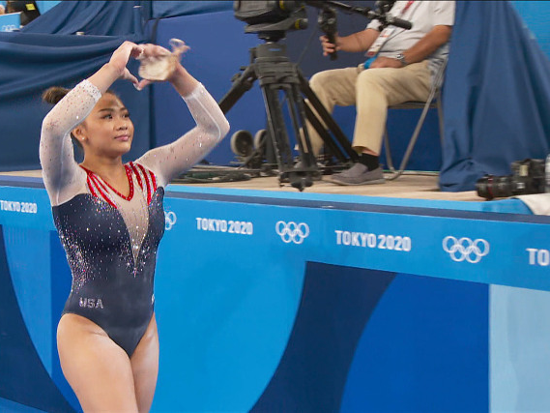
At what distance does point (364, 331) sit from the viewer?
648cm

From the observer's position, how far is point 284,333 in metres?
6.93

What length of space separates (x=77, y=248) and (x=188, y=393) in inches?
98.2

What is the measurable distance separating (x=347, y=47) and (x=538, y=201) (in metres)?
3.55

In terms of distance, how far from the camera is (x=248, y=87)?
9.37 meters

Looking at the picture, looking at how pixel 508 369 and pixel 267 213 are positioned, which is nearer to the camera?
pixel 508 369

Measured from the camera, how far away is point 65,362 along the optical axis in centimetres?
510

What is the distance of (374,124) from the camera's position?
351 inches

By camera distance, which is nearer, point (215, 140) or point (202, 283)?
point (215, 140)

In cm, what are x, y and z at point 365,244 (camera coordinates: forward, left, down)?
(635, -34, 14)

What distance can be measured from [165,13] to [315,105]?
19.5ft

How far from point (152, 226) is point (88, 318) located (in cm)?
37

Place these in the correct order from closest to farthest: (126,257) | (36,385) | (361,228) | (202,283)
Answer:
(126,257)
(361,228)
(202,283)
(36,385)

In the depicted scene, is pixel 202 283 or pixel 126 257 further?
pixel 202 283

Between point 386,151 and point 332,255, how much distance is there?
16.6 feet

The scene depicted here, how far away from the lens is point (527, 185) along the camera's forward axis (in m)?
7.16

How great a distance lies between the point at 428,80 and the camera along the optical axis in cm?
959

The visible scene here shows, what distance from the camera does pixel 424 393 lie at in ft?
20.0

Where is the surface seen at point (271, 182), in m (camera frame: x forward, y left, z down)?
(9.65, 0.02, -0.14)

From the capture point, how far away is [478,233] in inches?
223

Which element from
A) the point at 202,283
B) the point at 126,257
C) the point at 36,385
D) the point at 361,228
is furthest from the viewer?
the point at 36,385

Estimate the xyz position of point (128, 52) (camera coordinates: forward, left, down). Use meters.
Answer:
(4.85, 0.42, -0.44)

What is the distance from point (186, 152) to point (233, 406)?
198 centimetres
